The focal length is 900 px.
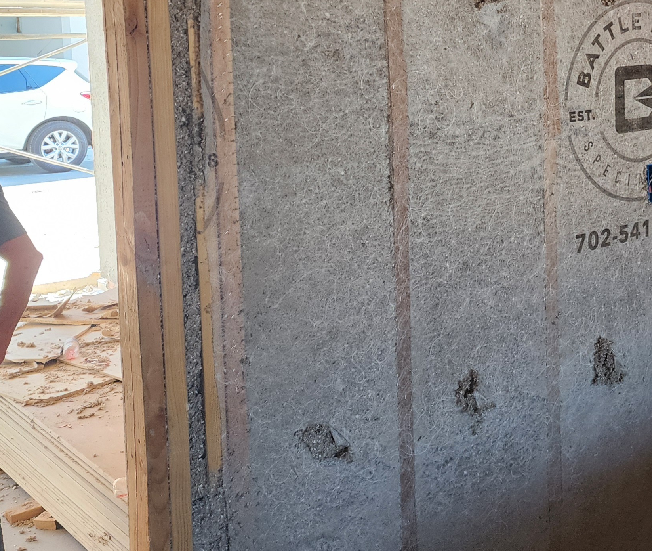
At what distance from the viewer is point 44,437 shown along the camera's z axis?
3556mm

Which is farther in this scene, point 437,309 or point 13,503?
point 13,503

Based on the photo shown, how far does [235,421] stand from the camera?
1783 mm

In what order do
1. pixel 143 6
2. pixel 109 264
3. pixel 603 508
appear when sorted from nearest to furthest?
pixel 143 6, pixel 603 508, pixel 109 264

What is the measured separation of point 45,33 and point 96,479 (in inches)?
647

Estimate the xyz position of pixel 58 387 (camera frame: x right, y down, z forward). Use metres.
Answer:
(-1.10, 0.46, 4.02)

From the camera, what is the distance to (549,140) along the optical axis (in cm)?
211

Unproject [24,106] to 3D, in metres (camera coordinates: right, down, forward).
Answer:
(-4.21, -2.40, 13.11)

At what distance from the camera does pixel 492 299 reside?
2.07 m

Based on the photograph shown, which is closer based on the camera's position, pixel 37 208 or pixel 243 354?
pixel 243 354

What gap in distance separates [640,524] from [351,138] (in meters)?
1.40

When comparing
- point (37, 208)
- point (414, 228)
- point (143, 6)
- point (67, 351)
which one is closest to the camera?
point (143, 6)

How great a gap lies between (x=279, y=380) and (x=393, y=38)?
0.73m

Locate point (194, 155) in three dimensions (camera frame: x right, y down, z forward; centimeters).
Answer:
(-24, -22, 166)

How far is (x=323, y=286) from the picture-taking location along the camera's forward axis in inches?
72.5

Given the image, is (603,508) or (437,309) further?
(603,508)

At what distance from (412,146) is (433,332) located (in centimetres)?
41

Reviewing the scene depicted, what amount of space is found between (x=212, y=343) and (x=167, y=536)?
1.16 feet

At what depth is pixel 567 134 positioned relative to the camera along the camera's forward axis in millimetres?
2145

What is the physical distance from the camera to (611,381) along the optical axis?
2332 millimetres

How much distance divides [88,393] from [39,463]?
13.4 inches

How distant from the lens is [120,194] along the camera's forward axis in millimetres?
1646

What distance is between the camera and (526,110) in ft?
6.76
